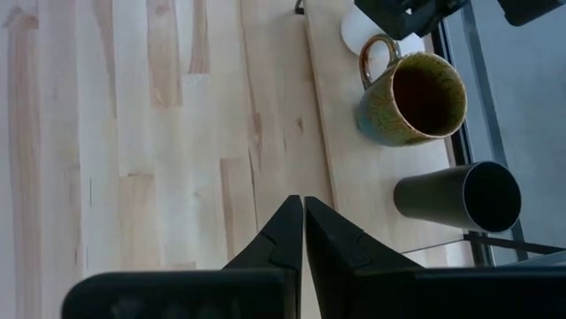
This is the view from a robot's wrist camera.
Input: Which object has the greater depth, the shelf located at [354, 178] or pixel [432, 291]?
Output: shelf located at [354, 178]
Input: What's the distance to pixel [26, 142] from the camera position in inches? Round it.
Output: 14
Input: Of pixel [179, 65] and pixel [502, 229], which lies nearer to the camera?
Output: pixel [502, 229]
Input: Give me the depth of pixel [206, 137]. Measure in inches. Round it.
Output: 16
